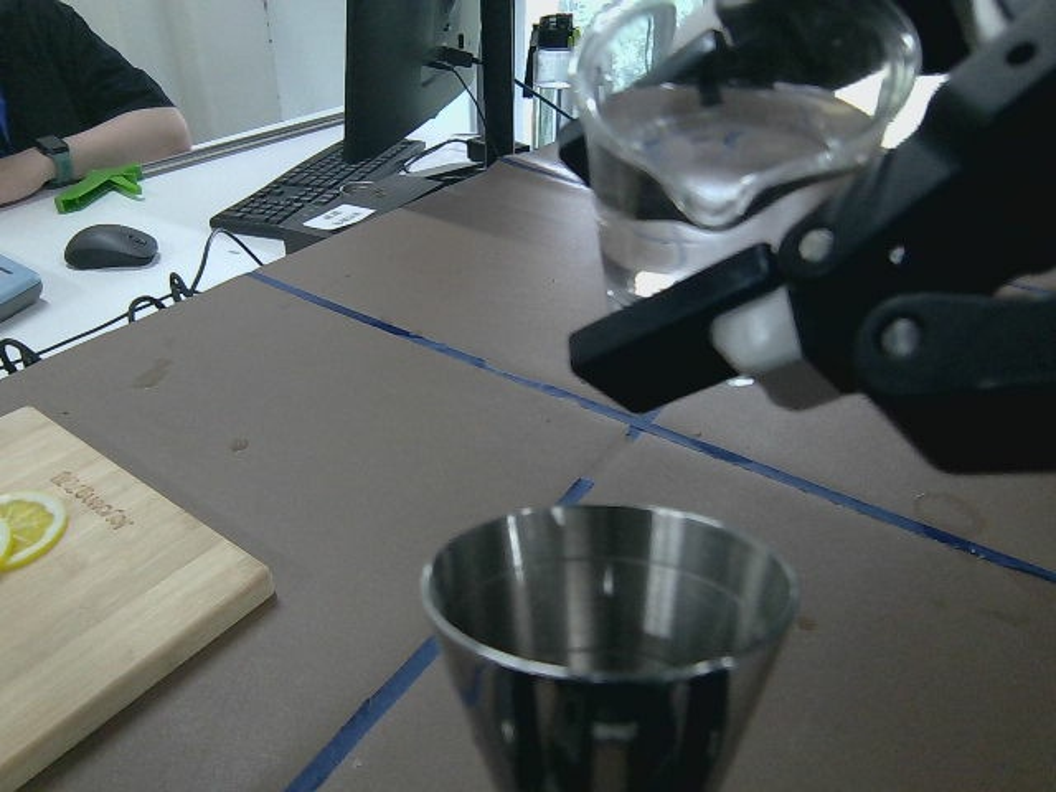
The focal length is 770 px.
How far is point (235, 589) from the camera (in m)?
0.37
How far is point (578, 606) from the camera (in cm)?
14.9
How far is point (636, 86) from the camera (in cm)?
12.0
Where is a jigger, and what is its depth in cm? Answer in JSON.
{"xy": [611, 612], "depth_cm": 15.0}
